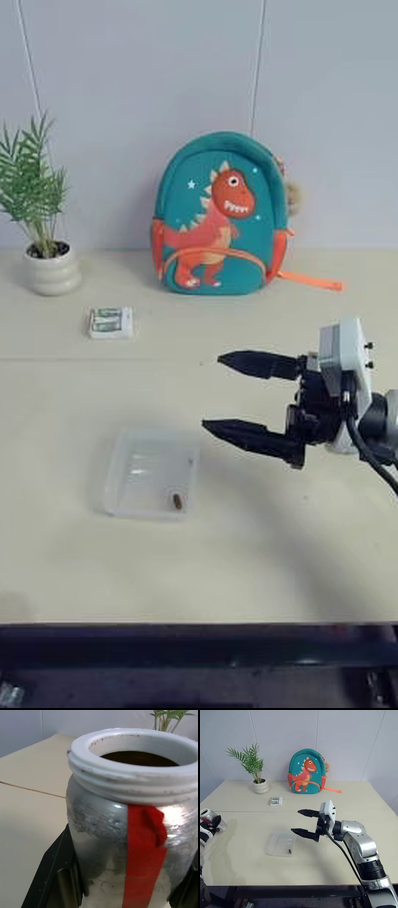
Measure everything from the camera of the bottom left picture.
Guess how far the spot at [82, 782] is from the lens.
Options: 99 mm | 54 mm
54 mm
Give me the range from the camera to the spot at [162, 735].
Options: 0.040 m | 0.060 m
0.060 m
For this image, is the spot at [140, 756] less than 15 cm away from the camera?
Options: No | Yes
Yes
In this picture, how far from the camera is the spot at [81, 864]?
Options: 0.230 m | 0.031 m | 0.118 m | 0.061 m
0.061 m
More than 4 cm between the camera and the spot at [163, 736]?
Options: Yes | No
Yes
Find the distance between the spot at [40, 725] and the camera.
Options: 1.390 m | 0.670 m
0.670 m
